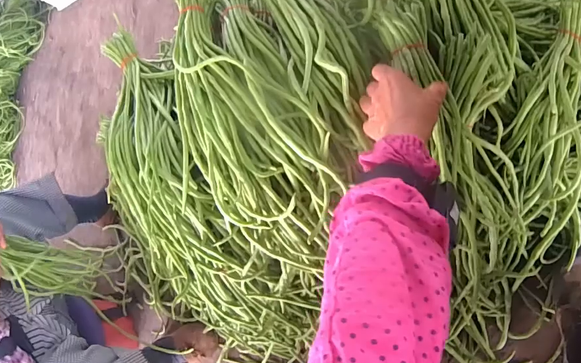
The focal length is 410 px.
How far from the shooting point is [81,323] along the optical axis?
871mm

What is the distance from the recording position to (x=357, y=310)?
0.848 ft

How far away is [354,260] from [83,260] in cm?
66.7

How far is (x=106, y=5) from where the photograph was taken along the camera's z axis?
118.9 cm

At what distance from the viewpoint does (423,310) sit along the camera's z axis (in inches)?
10.80

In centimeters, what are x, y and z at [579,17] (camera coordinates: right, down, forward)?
(41.7, -23.6, 44.5)

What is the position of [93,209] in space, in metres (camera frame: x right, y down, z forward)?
(-0.497, 0.079, 0.932)

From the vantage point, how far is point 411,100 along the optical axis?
15.35 inches

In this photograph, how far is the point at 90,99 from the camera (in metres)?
1.193

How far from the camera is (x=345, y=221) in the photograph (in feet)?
1.072

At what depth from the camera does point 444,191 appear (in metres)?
0.351

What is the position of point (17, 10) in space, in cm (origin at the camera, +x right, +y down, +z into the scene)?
(-127.4, -69.0, 139.4)

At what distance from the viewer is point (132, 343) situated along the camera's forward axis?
38.34 inches
